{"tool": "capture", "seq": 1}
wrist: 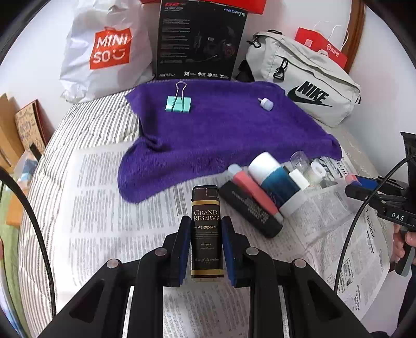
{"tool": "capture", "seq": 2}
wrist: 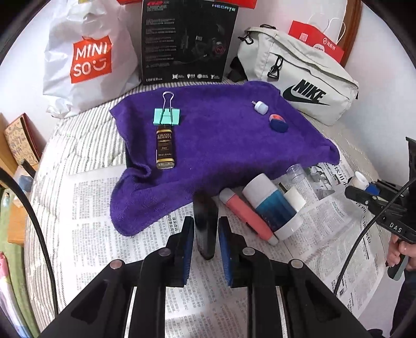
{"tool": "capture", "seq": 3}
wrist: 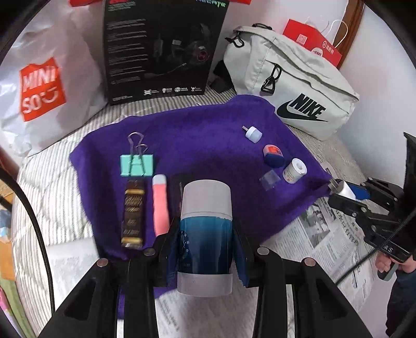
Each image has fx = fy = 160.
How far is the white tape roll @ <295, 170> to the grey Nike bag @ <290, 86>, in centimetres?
Taking depth into account, the white tape roll @ <295, 170> and the grey Nike bag @ <290, 86> are 18.8 centimeters apart.
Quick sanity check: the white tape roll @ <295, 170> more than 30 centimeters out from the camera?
no
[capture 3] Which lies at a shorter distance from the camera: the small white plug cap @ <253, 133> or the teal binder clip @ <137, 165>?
Looking at the small white plug cap @ <253, 133> and the teal binder clip @ <137, 165>, what sits nearer the lens is the teal binder clip.
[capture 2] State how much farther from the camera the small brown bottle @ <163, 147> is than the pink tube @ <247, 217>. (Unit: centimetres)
The small brown bottle @ <163, 147> is farther from the camera than the pink tube @ <247, 217> by 3.4 centimeters.
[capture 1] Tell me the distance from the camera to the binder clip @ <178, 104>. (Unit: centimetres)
The distance between the lens and the binder clip @ <178, 104> is 24.8 centimeters.
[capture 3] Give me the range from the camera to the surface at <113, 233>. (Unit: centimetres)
The surface at <113, 233> lies at roughly 13.9 centimeters from the camera.
